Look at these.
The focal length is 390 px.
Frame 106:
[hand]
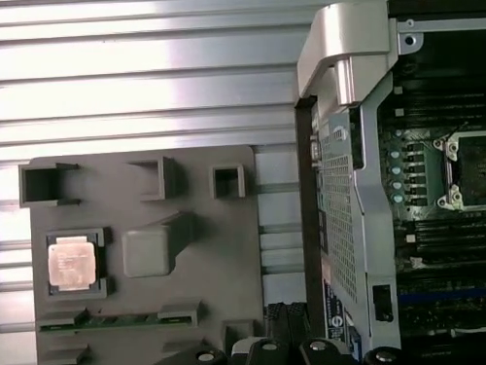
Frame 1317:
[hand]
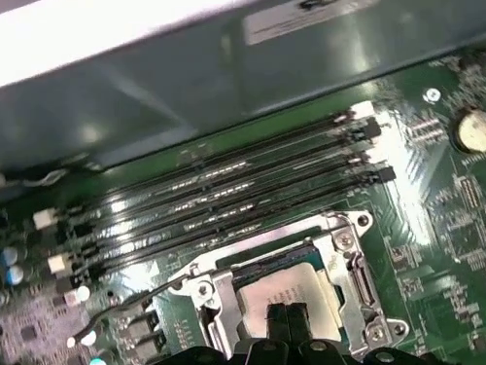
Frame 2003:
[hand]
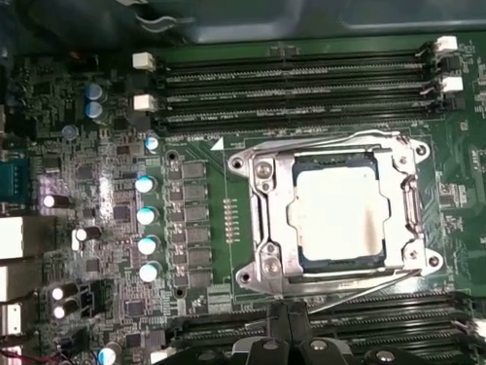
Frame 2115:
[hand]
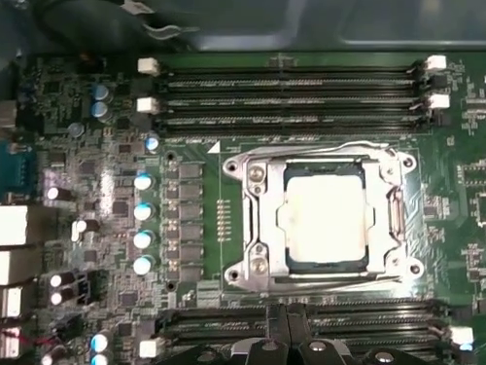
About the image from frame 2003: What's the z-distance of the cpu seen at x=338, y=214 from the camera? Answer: 19 cm.
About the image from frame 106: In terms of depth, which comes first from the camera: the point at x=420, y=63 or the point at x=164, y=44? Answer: The point at x=420, y=63.
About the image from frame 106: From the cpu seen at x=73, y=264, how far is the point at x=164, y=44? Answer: 23 cm.
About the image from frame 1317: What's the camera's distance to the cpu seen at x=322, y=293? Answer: 18 cm.
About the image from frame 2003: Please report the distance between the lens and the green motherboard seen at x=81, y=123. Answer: 20 cm.
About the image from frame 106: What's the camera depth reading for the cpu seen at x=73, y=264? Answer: 37 cm.
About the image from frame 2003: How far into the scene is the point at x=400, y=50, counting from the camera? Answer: 19 cm.
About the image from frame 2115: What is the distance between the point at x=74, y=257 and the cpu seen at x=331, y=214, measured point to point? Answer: 13 cm.
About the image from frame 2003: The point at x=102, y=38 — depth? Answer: 19 cm.
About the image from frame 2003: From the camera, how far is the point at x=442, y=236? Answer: 19 cm.
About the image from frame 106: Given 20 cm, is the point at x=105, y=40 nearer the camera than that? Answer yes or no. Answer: No.
